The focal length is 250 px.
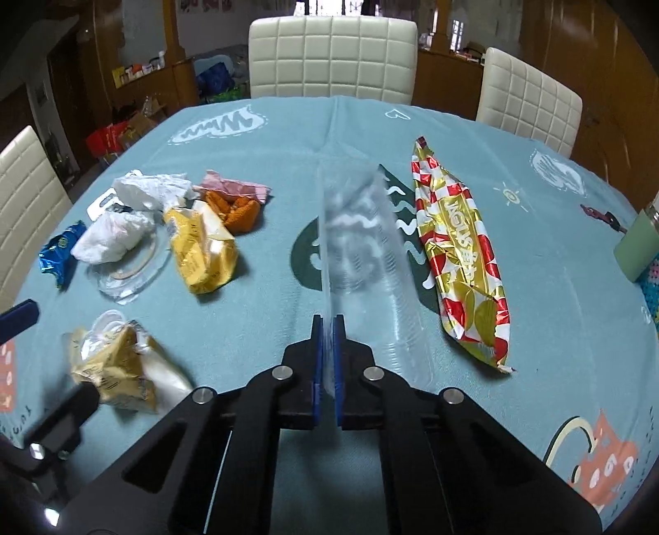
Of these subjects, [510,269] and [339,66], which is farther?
[339,66]

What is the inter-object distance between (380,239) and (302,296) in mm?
72

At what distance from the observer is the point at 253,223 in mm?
192

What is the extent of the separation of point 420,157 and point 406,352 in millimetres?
168

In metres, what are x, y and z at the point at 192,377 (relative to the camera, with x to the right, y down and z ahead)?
(-0.076, 0.063, 0.117)

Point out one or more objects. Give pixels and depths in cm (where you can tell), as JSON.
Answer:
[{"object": "blue wrapper", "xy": [57, 251]}, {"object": "red-and-gold wrapper", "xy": [461, 263], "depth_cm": 15.1}, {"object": "teal tablecloth", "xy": [268, 321], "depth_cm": 14.2}, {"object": "yellow packet", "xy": [204, 251], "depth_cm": 14.9}, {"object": "clear lid", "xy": [127, 275]}, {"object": "clear plastic sleeve", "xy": [363, 246]}]

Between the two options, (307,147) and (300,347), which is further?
(307,147)

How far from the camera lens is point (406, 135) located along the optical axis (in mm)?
308

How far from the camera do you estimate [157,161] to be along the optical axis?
27.5 centimetres

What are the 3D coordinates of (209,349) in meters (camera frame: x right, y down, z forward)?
(-0.069, 0.049, 0.129)

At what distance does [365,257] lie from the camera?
17.2cm

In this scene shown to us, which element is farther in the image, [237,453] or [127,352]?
[127,352]

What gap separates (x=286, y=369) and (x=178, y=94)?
237.1cm

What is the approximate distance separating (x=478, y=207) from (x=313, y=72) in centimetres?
50.1

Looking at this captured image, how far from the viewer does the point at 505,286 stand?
0.516 feet

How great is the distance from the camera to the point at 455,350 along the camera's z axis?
5.12 inches

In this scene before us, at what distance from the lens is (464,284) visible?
0.436 feet

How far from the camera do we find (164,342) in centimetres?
12.9
